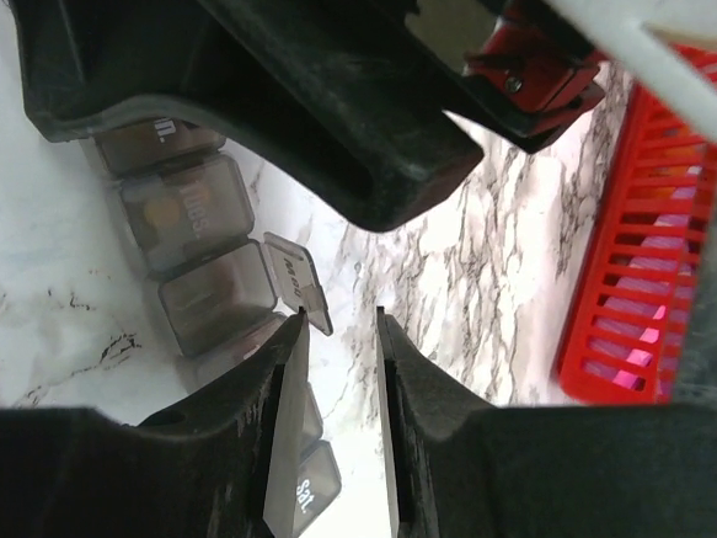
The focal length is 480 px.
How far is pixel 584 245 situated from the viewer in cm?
33.3

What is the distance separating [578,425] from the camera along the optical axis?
0.034 metres

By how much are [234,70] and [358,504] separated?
0.722 ft

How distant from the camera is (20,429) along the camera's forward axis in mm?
34

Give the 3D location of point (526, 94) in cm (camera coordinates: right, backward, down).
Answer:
(2.3, -6.5, -2.4)

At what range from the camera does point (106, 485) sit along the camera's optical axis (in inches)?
1.52

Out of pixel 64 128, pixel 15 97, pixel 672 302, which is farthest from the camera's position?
pixel 672 302

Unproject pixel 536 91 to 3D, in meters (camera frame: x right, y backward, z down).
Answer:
(0.024, -0.065, -0.024)

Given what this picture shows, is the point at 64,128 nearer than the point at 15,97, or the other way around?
the point at 64,128

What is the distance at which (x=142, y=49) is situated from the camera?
0.268ft

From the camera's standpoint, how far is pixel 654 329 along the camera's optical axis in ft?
0.911

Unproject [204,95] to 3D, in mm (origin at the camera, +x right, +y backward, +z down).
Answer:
(-22, -67, -24)

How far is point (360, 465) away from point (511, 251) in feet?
0.481

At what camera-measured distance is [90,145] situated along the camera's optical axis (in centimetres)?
15.1

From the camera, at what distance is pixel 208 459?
0.173 ft

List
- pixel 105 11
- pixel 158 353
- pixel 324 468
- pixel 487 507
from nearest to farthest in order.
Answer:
1. pixel 487 507
2. pixel 105 11
3. pixel 158 353
4. pixel 324 468

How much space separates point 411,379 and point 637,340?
24.4cm

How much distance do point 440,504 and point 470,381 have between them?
0.757 feet

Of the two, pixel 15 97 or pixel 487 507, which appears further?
pixel 15 97

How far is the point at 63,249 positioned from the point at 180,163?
4.8 centimetres

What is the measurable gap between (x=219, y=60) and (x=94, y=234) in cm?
11.2

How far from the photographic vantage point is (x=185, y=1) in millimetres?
70
